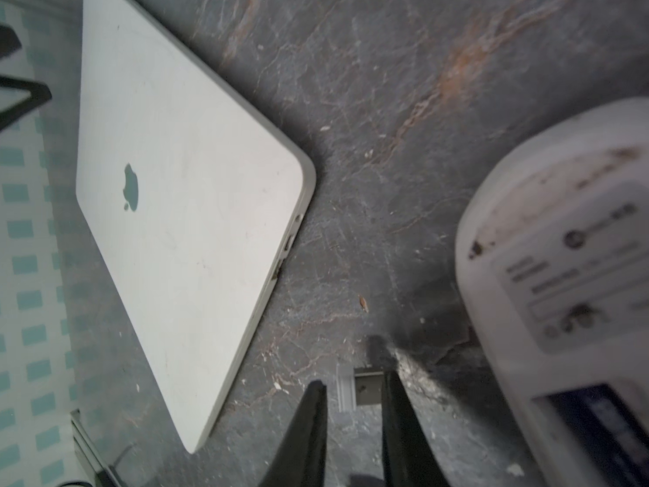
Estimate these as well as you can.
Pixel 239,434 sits 0.194 m from the camera.
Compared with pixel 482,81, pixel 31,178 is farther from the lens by 0.503 m.
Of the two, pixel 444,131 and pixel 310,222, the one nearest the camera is pixel 444,131.
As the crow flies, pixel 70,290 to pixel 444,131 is 0.613 m.
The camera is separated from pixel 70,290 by 0.505 m.
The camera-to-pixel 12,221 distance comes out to 0.564 m.
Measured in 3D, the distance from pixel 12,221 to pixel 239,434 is 0.633 m.
